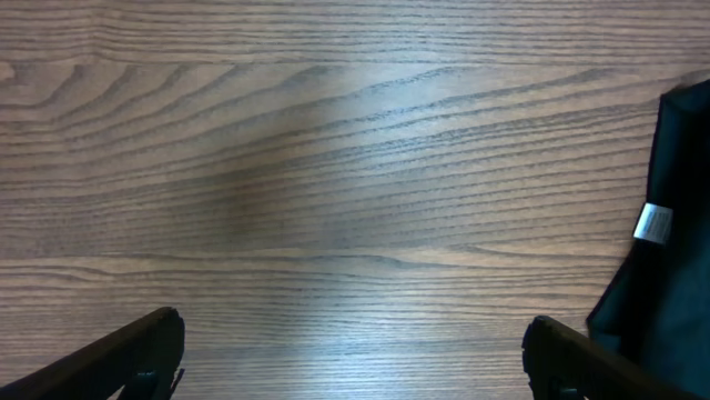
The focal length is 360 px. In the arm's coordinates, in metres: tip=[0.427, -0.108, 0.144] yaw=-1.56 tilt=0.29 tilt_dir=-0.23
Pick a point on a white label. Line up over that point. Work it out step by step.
White label: at (651, 231)
Where the gripper would land: (339, 212)
Error right in the image ≈ 0.227 m
Error up in the image ≈ -0.014 m
Image right, in the arm's axes = (cos(yaw), sin(yaw)) = (cos(-1.56), sin(-1.56)) = (0.011, -1.000)
Image up, in the arm's axes = (-sin(yaw), cos(yaw)) = (1.000, 0.011)
Move = error right * image right + error up * image up = 0.227 * (0.011, -1.000) + (-0.014) * (1.000, 0.011) = (-0.012, -0.227) m
Goal = tip + move = (0.427, -0.108) + (-0.012, -0.227) = (0.415, -0.335) m
Length of the move = sqrt((-0.012)^2 + (-0.227)^2) = 0.227 m
Lined up before the move (within 0.02 m)? 0.227 >= 0.02, so no
